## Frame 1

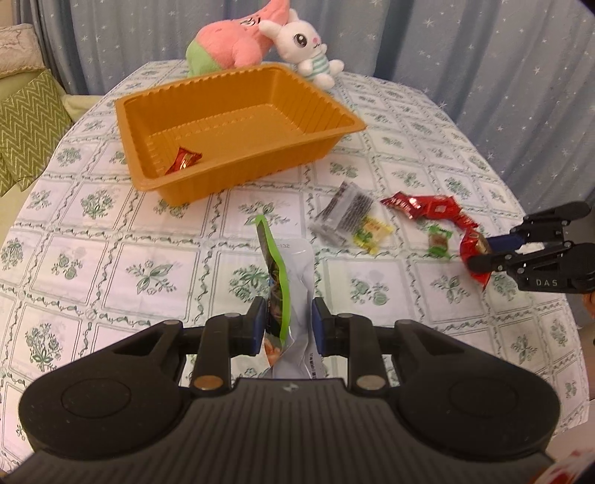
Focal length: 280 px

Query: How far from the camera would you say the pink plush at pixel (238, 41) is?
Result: roughly 0.390 m
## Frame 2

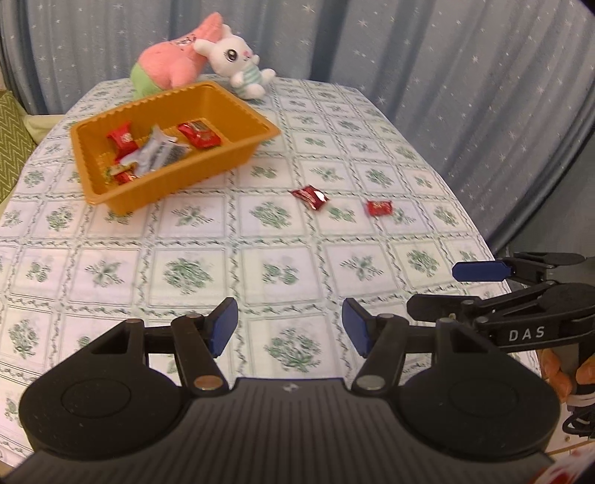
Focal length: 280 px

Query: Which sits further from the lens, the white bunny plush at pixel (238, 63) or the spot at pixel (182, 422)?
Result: the white bunny plush at pixel (238, 63)
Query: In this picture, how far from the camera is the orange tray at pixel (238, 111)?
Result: roughly 0.407 m
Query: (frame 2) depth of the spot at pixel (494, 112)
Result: roughly 0.796 m
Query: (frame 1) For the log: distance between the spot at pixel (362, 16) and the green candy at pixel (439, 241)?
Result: roughly 0.623 m
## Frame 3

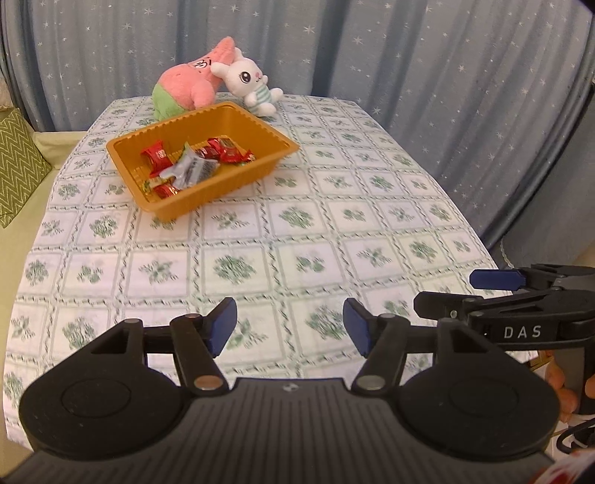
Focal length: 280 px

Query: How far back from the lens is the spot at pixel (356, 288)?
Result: roughly 0.356 m
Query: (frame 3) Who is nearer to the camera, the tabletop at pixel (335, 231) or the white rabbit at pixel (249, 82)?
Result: the tabletop
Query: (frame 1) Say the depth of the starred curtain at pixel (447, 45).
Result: roughly 0.563 m
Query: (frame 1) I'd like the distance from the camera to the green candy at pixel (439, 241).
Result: roughly 0.286 m
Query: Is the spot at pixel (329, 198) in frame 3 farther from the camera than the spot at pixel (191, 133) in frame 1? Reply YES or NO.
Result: YES
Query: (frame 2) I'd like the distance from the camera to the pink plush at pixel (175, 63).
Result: roughly 0.422 m
